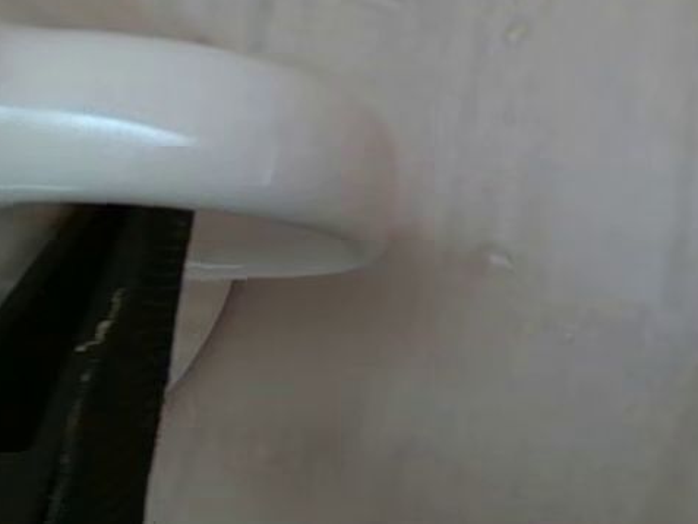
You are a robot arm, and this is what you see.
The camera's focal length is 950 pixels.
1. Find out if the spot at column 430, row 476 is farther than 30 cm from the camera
Nope.
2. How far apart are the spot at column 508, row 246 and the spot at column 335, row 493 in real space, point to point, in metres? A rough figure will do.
0.05 m.
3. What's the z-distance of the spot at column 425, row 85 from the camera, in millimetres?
166 mm.
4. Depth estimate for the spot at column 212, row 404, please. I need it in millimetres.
170 mm.
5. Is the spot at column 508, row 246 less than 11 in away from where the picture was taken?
Yep.
